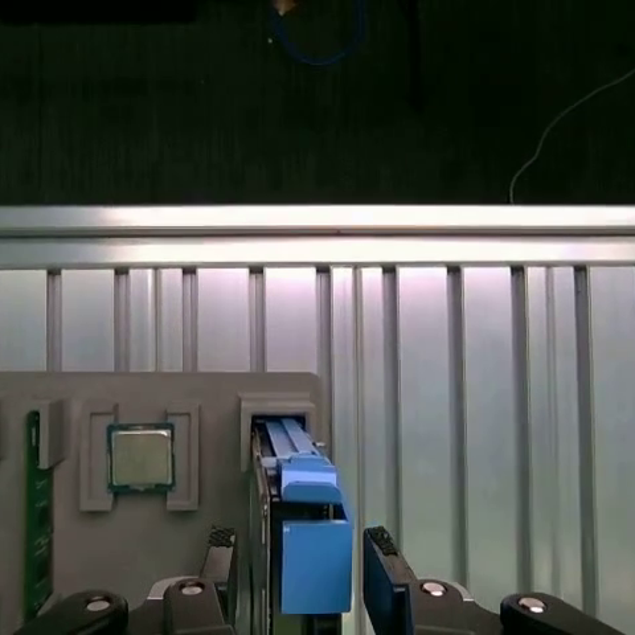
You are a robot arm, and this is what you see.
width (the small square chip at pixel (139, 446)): 3.4 cm.
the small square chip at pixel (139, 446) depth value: 28.3 cm.
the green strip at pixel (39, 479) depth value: 27.6 cm.
